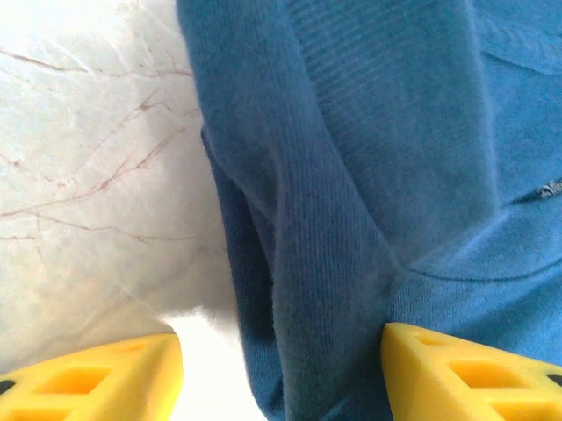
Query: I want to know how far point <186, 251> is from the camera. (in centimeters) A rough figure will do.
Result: ~8 cm
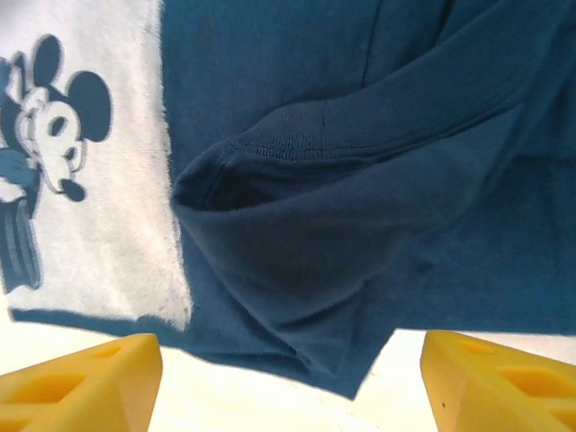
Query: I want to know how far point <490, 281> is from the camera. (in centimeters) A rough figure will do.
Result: ~13 cm
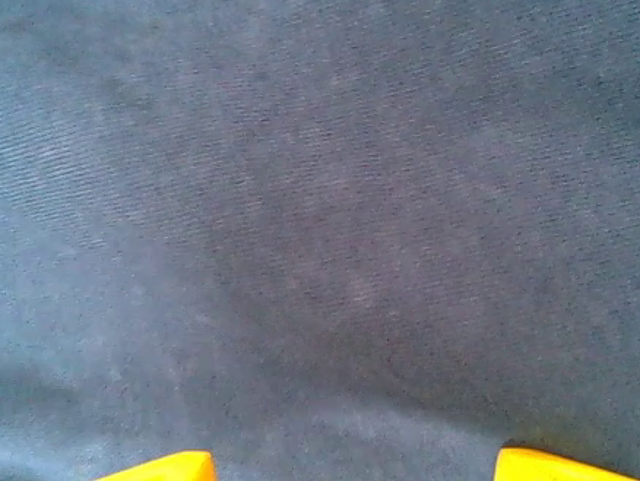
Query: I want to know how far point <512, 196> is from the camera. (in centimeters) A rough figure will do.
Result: ~9 cm
